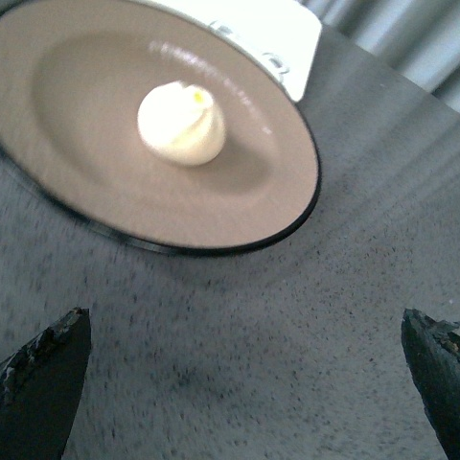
Input: From the camera, how far is the plate located at 64,115 (mm)? Just the number.
Output: 232
Input: Would you say the plate located at 64,115 is left or right of the gripper?
Output: left
Input: wrist camera vertical offset from the gripper's centerline to the plate located at 64,115
Report lengths in mm. Just the number. Count up as positive.
Output: +17
